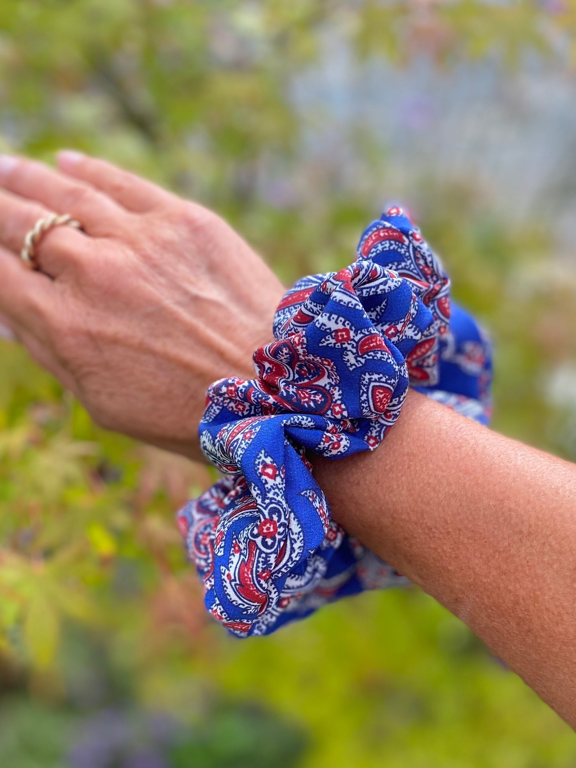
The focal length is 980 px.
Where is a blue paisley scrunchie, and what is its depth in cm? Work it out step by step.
Pixel: (323, 416)
Edge pixels: (218, 619), (421, 238)
Span in the image = √((421 - 218)² + (619 - 238)²) = 432 px
True span ≈ 11.4 cm
Depth = focal length · true span / span in the image = 980 · 11.4 / 432 = 25.9 cm
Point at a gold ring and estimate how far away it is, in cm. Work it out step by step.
Pixel: (41, 232)
Edge pixels: (20, 257), (69, 213)
Span in the image = √((69 - 20)² + (257 - 213)²) = 66 px
True span ≈ 2.2 cm
Depth = focal length · true span / span in the image = 980 · 2.2 / 66 = 32.7 cm
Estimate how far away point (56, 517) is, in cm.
32.0
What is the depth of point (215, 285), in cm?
31.7
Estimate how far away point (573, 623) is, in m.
0.232
